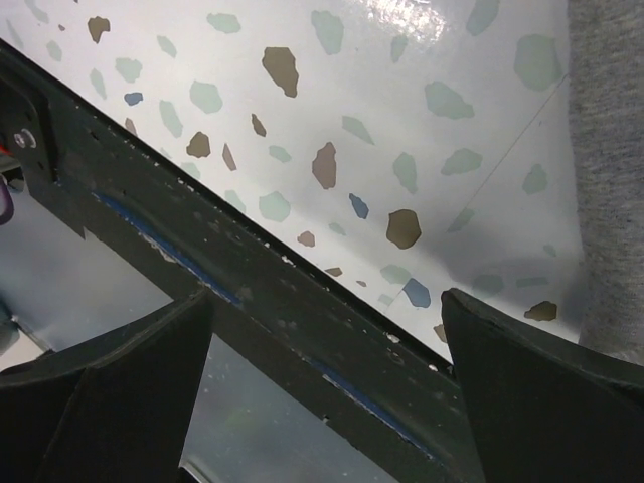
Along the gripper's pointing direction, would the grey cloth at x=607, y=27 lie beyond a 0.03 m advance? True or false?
false
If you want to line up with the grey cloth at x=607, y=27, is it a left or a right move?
right
